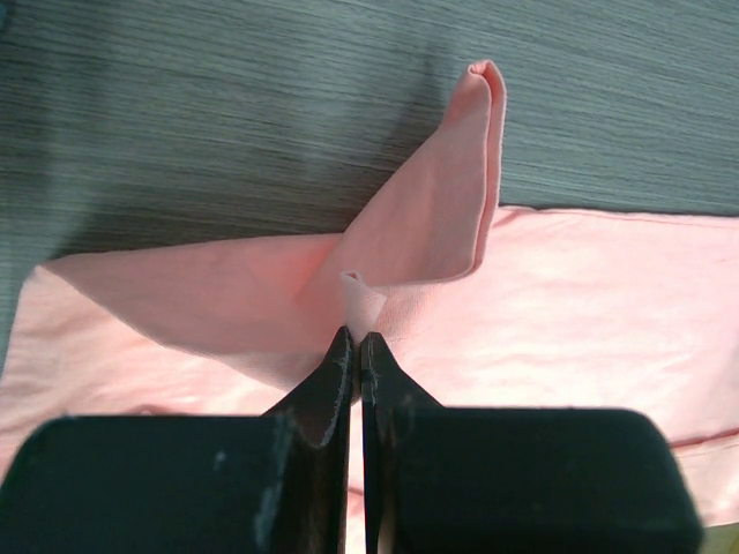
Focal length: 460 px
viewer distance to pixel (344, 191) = 24.0 centimeters
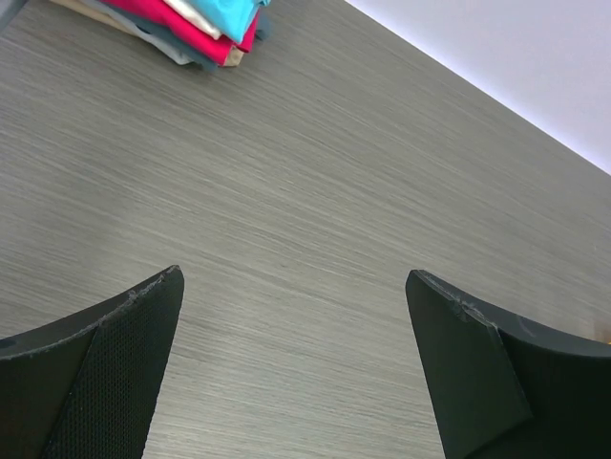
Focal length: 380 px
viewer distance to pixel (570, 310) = 60.0 centimeters
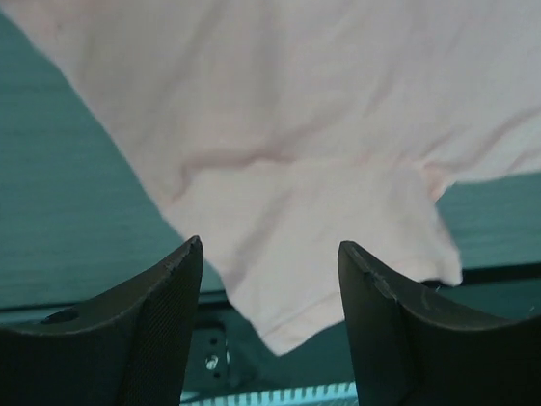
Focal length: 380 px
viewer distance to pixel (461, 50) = 26.1 centimeters
